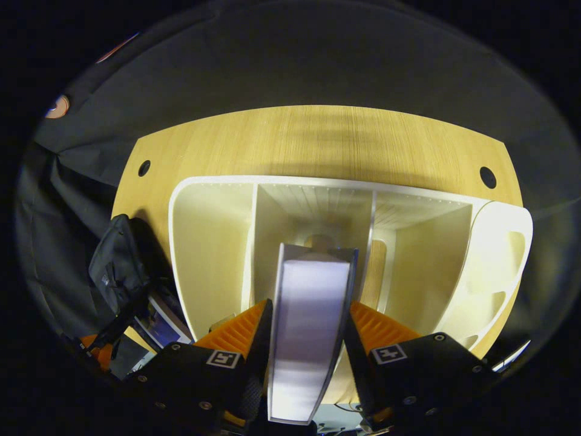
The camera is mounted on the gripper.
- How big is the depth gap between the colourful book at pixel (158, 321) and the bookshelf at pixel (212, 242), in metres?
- 0.064 m
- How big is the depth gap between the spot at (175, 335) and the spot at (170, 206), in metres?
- 0.118 m
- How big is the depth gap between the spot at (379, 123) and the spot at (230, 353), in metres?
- 0.229 m
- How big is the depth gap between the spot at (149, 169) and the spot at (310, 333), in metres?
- 0.293 m
